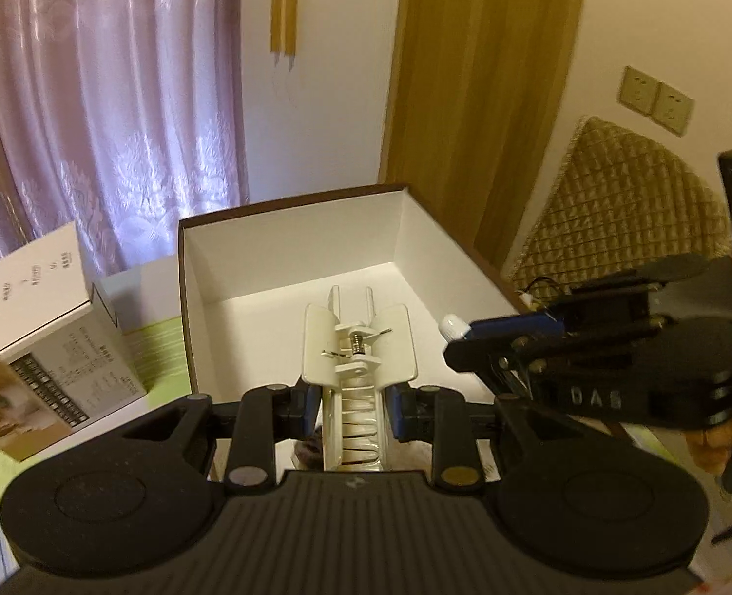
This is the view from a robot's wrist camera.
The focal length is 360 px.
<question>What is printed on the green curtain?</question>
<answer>The curtain is not green; it is a pinkish-purple one with a pale floral pattern.</answer>
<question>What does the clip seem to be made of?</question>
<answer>Plastic, with a metal spring</answer>
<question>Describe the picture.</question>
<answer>A black gripper holds a cream clip above an open box with a white inside, with another black gripper at the right and a curtain, wooden panel and quilted chair-like back behind.</answer>
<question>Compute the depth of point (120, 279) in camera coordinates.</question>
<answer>~0.396 m</answer>
